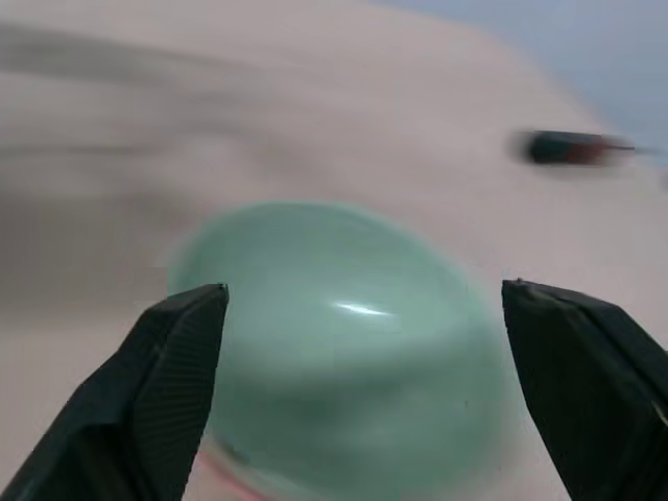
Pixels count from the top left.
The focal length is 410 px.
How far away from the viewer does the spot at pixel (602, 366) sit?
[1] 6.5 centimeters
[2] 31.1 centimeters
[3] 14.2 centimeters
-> 1
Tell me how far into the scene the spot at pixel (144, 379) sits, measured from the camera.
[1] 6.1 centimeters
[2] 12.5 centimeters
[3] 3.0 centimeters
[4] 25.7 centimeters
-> 1
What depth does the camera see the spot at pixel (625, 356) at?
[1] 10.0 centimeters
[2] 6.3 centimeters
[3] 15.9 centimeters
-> 2
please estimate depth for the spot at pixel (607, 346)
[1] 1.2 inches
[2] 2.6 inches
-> 2
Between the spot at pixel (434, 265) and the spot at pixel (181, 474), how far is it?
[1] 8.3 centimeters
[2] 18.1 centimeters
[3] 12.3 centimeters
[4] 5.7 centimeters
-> 2
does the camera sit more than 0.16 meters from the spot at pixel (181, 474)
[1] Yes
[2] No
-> 2
